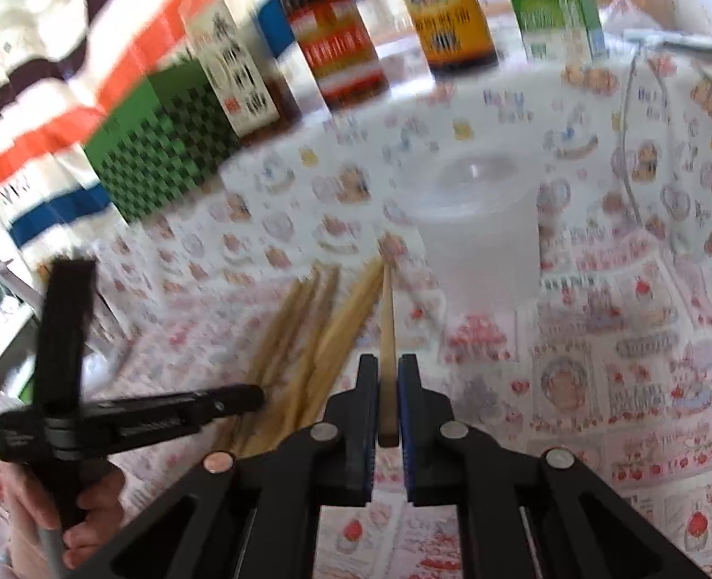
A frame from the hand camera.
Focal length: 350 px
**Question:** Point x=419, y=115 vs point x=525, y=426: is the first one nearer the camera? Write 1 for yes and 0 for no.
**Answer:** 0

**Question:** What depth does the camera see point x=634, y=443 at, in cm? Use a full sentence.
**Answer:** Point x=634, y=443 is at a depth of 11.6 centimetres.

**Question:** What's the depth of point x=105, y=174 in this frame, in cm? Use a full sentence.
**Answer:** From the lens, point x=105, y=174 is about 32.3 centimetres away.

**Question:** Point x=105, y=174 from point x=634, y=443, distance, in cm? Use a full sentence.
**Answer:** Point x=105, y=174 and point x=634, y=443 sit about 54.0 centimetres from each other.

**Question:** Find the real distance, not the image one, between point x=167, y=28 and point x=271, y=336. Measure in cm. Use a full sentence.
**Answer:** The actual distance between point x=167, y=28 and point x=271, y=336 is close to 41.0 centimetres.

